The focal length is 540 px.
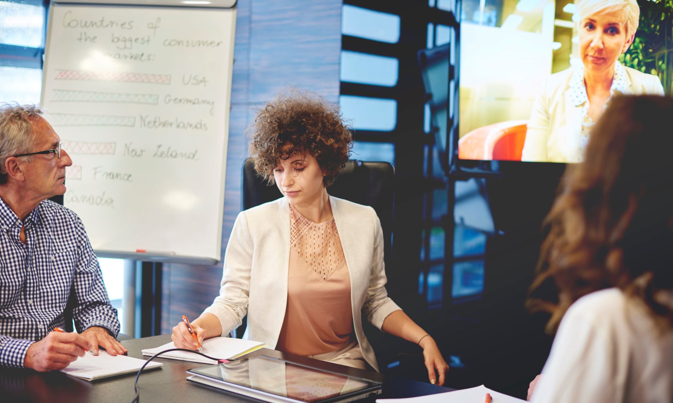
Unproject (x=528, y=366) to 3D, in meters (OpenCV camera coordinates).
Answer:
(0.87, 0.74, 2.46)

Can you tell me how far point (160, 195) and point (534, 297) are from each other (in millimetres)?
1760

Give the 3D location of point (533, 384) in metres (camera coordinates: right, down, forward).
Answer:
(0.44, 0.41, 1.22)

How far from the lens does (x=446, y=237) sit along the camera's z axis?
2674mm

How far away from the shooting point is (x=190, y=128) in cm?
251

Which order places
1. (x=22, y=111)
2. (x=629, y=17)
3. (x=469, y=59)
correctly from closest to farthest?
(x=22, y=111)
(x=629, y=17)
(x=469, y=59)

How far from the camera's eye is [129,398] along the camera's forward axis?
3.28ft

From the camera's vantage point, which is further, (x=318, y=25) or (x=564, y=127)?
(x=318, y=25)

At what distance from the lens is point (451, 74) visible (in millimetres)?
2512

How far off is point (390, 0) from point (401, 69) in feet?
1.14

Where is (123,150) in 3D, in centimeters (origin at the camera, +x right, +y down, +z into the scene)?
(-99, -24, 253)

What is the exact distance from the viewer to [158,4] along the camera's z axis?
255 centimetres

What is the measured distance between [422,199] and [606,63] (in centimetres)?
101

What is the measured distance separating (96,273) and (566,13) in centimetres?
199

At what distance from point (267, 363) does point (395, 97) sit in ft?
5.98

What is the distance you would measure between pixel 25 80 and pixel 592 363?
10.5ft

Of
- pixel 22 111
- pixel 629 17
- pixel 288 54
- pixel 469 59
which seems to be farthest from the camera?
pixel 288 54

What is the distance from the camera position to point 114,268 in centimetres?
348

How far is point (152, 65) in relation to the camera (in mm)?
2529

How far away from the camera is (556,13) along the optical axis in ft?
7.14

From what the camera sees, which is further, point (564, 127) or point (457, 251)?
point (457, 251)

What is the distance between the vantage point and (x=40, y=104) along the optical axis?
2529 millimetres

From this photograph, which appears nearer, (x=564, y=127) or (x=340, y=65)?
(x=564, y=127)
